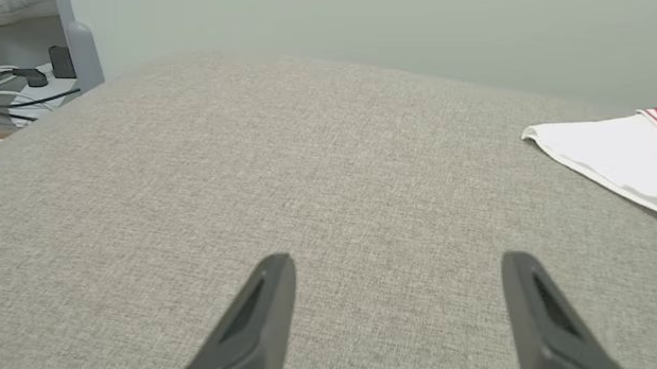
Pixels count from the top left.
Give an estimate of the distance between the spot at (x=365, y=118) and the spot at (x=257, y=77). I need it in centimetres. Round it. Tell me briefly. Taking depth into account, the spot at (x=365, y=118) and the spot at (x=257, y=77) are 11 cm apart.
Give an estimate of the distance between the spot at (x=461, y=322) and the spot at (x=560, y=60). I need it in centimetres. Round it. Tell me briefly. Taking depth into account, the spot at (x=461, y=322) and the spot at (x=560, y=60) are 57 cm apart.
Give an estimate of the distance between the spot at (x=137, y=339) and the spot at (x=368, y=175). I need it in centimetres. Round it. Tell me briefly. Taking depth into account, the spot at (x=137, y=339) and the spot at (x=368, y=175) are 14 cm apart.
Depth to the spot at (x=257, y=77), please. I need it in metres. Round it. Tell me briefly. The spot at (x=257, y=77) is at a depth of 0.42 m.
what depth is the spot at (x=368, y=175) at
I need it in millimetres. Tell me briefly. In this image, the depth of the spot at (x=368, y=175) is roughly 290 mm.
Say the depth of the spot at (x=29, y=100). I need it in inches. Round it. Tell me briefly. The distance from the camera to the spot at (x=29, y=100) is 46 in.
